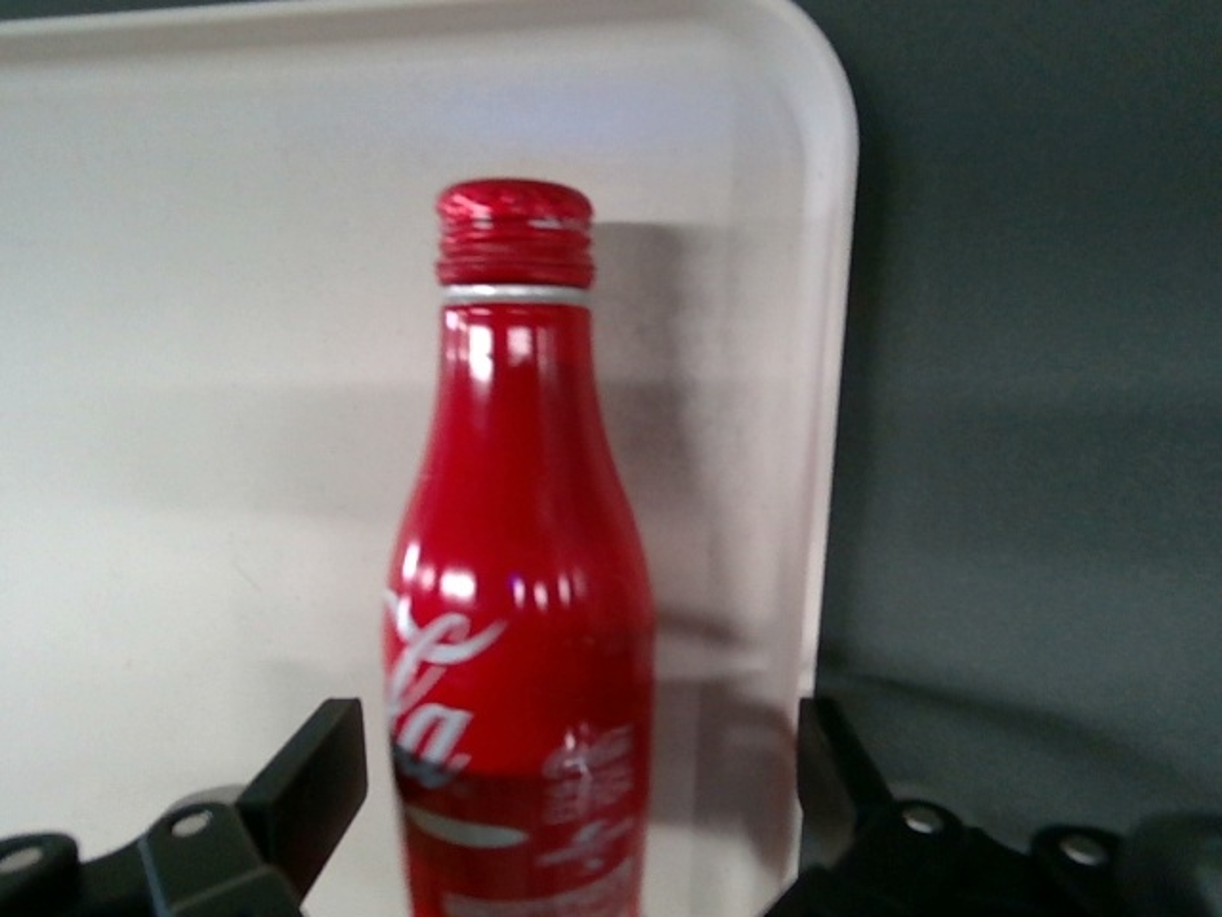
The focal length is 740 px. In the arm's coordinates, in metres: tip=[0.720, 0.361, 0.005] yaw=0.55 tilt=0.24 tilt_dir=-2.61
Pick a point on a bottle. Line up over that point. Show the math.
Bottle: pixel (516, 629)
Going straight down, the gripper lands at: (573, 712)
Error right in the image ~ 0.001 m
Error up in the image ~ 0.029 m
Image right, in the arm's axes = (cos(yaw), sin(yaw)) = (cos(0.55), sin(0.55)) = (0.853, 0.523)
Image up, in the arm's axes = (-sin(yaw), cos(yaw)) = (-0.523, 0.853)
Move = error right * image right + error up * image up = 0.001 * (0.853, 0.523) + 0.029 * (-0.523, 0.853) = (-0.014, 0.025) m
New position = tip + move = (0.720, 0.361) + (-0.014, 0.025) = (0.706, 0.386) m
Distance to move = sqrt((-0.014)**2 + 0.025**2) = 0.029 m
Already lined up (within 0.02 m)? 0.029 >= 0.02, so no
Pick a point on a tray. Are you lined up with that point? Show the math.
Tray: pixel (191, 287)
Going straight down, the gripper lands at: (573, 712)
Error right in the image ~ -0.102 m
Error up in the image ~ 0.094 m
Image right, in the arm's axes = (cos(yaw), sin(yaw)) = (cos(0.55), sin(0.55)) = (0.853, 0.523)
Image up, in the arm's axes = (-sin(yaw), cos(yaw)) = (-0.523, 0.853)
Move = error right * image right + error up * image up = -0.102 * (0.853, 0.523) + 0.094 * (-0.523, 0.853) = (-0.136, 0.027) m
New position = tip + move = (0.720, 0.361) + (-0.136, 0.027) = (0.584, 0.388) m
Distance to move = sqrt((-0.136)**2 + 0.027**2) = 0.139 m
Lined up (within 0.02 m)? 0.139 >= 0.02, so no
